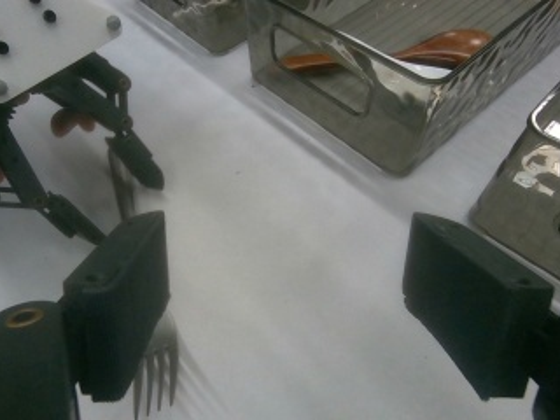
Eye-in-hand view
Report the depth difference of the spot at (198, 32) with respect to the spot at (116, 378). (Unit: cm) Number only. 25.5
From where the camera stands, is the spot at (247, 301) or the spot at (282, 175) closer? spot at (247, 301)
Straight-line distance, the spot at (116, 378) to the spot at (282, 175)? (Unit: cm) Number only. 19.8
